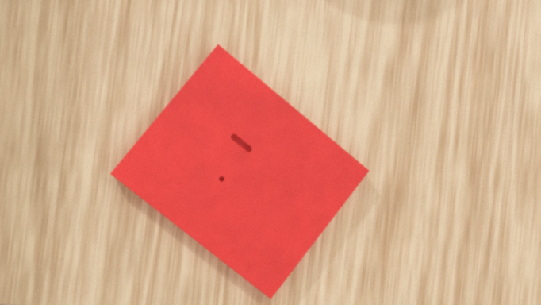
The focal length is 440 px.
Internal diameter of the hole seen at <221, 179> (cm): 0.4cm
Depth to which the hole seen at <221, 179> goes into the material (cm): 0.3cm
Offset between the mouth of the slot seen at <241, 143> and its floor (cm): 0.4cm
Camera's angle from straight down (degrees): 10°
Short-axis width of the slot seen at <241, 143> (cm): 0.5cm
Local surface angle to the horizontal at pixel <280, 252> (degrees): 0°
